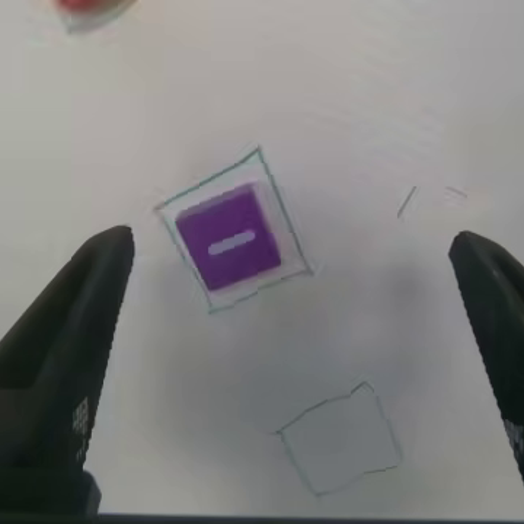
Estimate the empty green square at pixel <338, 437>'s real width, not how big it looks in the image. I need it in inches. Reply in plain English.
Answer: Side to side, the width of the empty green square at pixel <338, 437> is about 1.9 inches.
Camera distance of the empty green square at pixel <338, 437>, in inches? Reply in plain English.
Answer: The empty green square at pixel <338, 437> has a depth from the camera of 8.6 inches.
